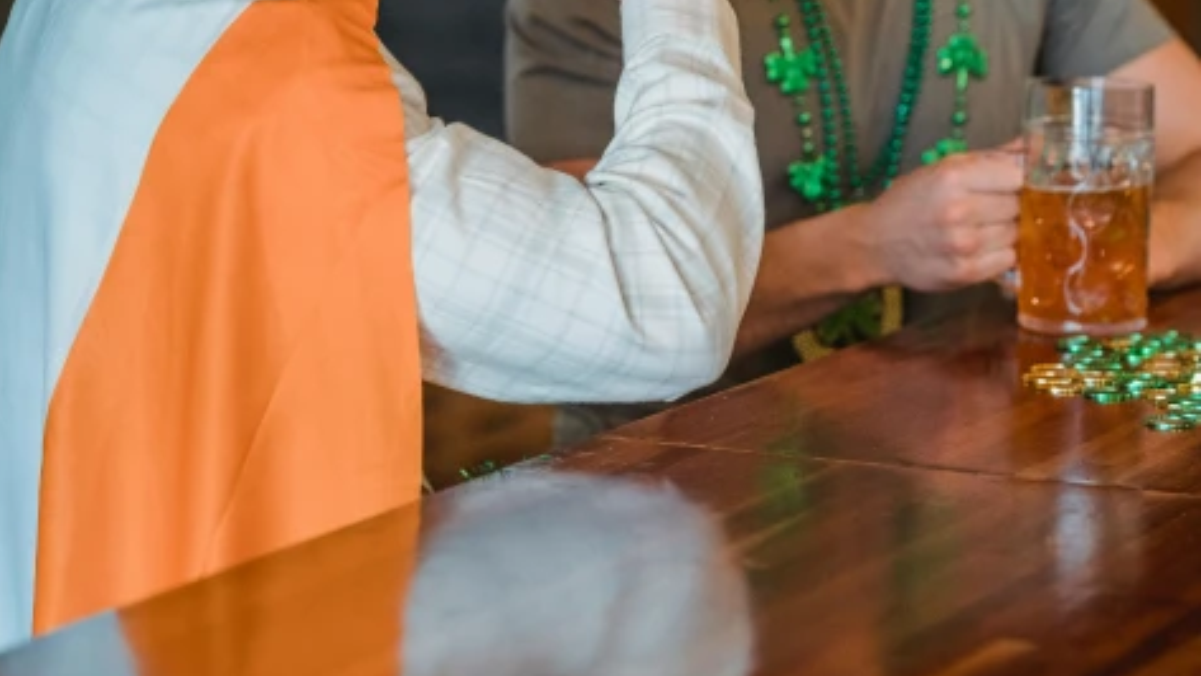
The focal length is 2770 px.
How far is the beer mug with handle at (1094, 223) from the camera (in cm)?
208.2
